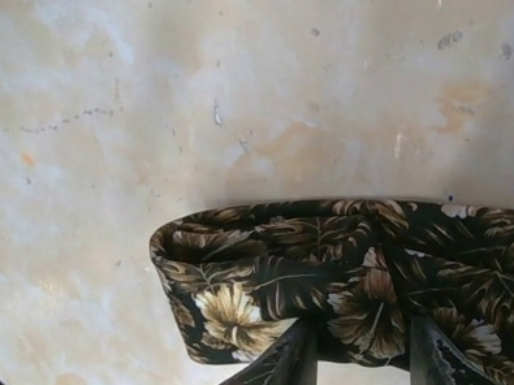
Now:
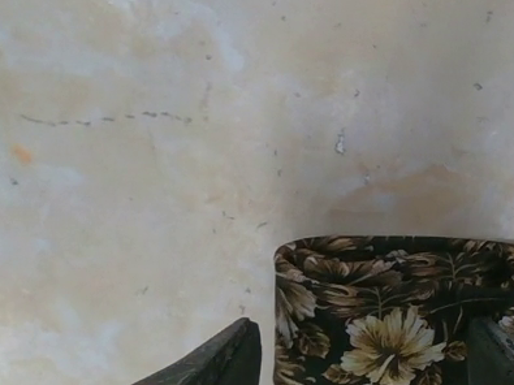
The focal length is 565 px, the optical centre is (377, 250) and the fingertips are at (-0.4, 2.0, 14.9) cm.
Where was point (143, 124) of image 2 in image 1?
[86, 121]
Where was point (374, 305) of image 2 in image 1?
[203, 281]
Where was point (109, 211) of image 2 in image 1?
[84, 197]
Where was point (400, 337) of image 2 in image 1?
[232, 312]
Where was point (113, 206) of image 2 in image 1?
[85, 193]
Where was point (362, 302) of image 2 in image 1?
[193, 278]
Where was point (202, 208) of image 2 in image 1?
[137, 189]
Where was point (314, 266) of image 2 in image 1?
[179, 241]
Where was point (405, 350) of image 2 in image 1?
[242, 323]
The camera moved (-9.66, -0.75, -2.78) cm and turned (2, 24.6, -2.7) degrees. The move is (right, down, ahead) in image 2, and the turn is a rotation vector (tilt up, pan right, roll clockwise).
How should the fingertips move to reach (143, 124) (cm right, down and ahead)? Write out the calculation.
Same point in image 1: (86, 121)
Lens distortion: small
Corrected for the turn = (86, 121) rotated by (-2, -24.6, 2.7) degrees = (-325, 65)
Shift in x = -325 - 143 = -468 px
Pixels from centre = -325 - 377 = -702 px
Depth = (focal length * move right - pixels from centre * move ahead) / shift = (565 * (-9.66) - (-702) * (-2.78)) / (-468) = (-5457.9 - 1951.56) / (-468) = -7409.46 / (-468) = 15.8 cm
Right of the camera = (x - centre x) * depth / focal length = (143 - 377) * 15.8 / 565 = -6.5 cm
Down from the camera = (y - centre y) * depth / focal length = (124 - 250) * 15.8 / 565 = -3.5 cm
Offset = (right, down, depth) - fingertips = (-6.5, -3.5, 15.8) - (-0.4, 2.0, 14.9) = (-6.1, -5.5, 0.9) cm
Would the fingertips close on that exact spot? no
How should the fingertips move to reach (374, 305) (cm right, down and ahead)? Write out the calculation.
Same point in image 1: (203, 281)
Lens distortion: small
Corrected for the turn = (203, 281) rotated by (-2, -24.6, 2.7) degrees = (-130, 295)
Shift in x = -130 - 374 = -504 px
Pixels from centre = -130 - 377 = -507 px
Depth = (focal length * move right - pixels from centre * move ahead) / shift = (565 * (-9.66) - (-507) * (-2.78)) / (-504) = (-5457.9 - 1409.46) / (-504) = -6867.36 / (-504) = 13.6 cm
Right of the camera = (x - centre x) * depth / focal length = (374 - 377) * 13.6 / 565 = -0.1 cm
Down from the camera = (y - centre y) * depth / focal length = (305 - 250) * 13.6 / 565 = 1.3 cm
Offset = (right, down, depth) - fingertips = (-0.1, 1.3, 13.6) - (-0.4, 2.0, 14.9) = (0.3, -0.7, -1.3) cm
Would the fingertips close on that exact spot? maybe
